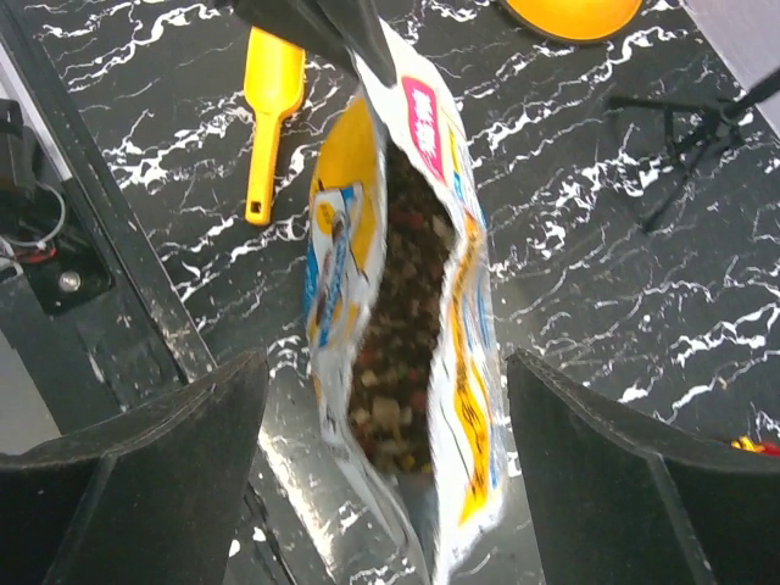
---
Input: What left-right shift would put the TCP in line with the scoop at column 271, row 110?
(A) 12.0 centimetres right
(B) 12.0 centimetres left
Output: (B) 12.0 centimetres left
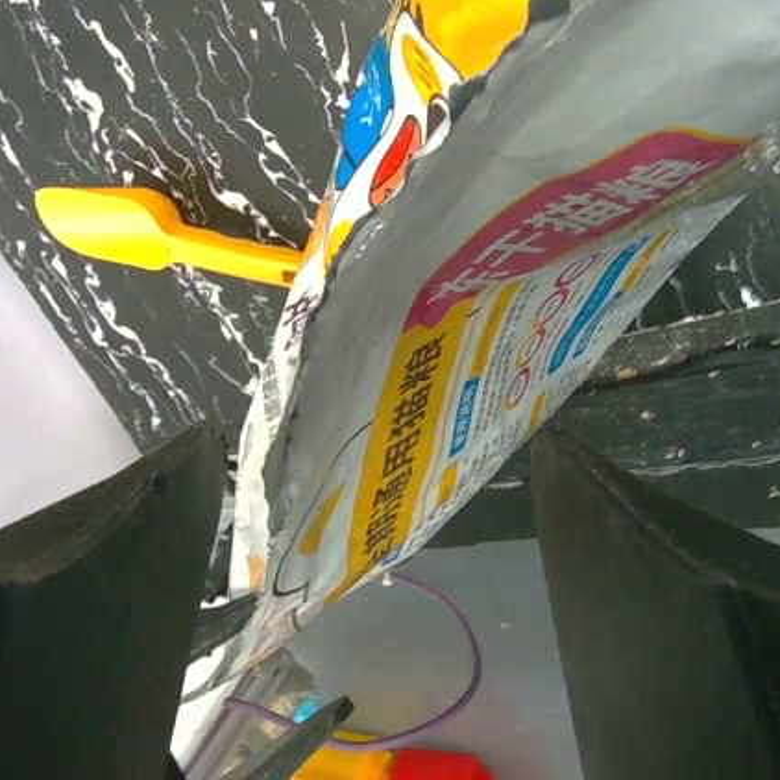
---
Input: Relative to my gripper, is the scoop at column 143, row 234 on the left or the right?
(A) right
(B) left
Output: (B) left
